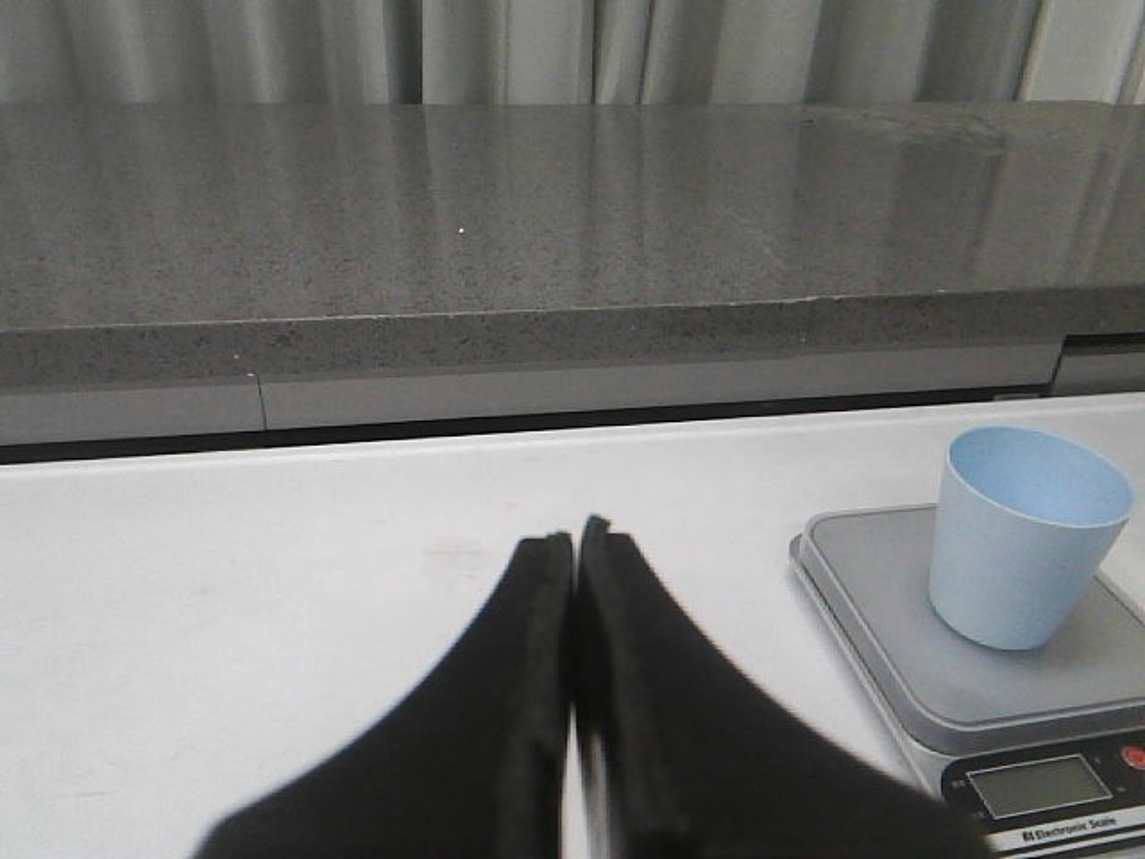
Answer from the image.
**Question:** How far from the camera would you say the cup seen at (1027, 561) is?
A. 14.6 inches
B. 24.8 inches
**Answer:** A

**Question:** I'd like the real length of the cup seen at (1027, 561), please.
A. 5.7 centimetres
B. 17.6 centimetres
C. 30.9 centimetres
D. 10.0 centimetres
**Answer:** D

